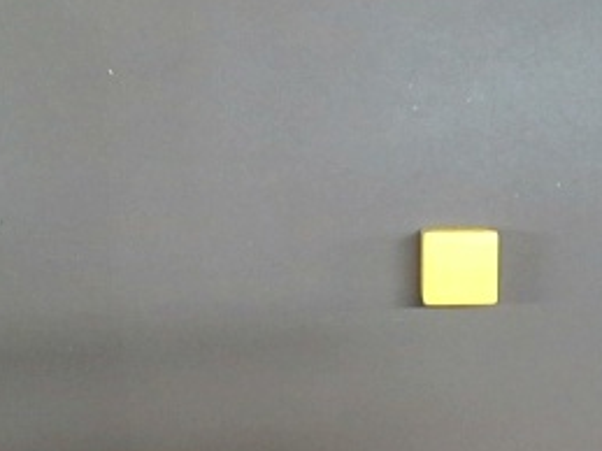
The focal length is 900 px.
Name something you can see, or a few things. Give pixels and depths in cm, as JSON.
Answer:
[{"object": "block", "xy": [456, 268], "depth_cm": 62.9}]

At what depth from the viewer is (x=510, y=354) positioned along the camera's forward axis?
2.138 feet

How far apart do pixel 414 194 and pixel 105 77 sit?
23.5 centimetres

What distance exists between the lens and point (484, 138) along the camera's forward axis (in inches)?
25.47

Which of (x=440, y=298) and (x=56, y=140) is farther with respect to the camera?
(x=56, y=140)

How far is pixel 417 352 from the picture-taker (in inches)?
25.93

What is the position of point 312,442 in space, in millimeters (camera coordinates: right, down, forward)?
(9, 164, 669)

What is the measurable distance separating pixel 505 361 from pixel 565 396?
5.3 centimetres

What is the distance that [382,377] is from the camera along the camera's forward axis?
0.662 m

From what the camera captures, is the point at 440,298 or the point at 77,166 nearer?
the point at 440,298

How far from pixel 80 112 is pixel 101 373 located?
0.625 feet

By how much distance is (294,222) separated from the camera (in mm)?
664

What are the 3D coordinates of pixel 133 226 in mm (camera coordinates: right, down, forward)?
(-121, 2, 675)

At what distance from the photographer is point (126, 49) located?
670mm

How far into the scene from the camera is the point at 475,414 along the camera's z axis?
65.6cm

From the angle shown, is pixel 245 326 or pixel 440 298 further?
pixel 245 326

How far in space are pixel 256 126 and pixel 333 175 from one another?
65 millimetres

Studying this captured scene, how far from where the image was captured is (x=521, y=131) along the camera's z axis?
0.644 meters
